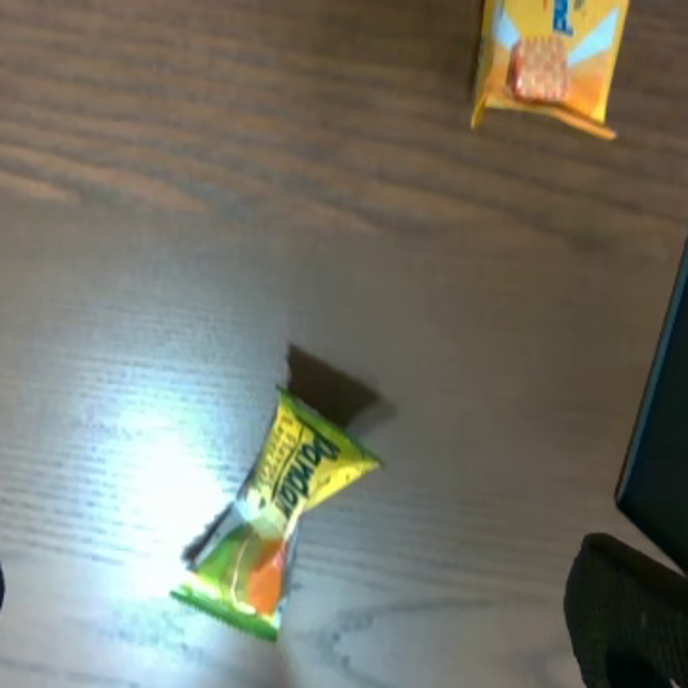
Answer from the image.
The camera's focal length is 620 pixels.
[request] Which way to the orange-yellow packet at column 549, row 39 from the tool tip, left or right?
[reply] Right
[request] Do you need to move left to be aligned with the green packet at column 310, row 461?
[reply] No
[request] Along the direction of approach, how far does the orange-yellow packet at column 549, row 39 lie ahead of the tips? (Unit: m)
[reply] 0.188 meters
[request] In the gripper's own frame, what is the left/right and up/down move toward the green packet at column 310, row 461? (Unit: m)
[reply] Right 0.014 meters, down 0.088 meters
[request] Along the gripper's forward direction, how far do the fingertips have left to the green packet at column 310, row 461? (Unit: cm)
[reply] 14.4 centimeters
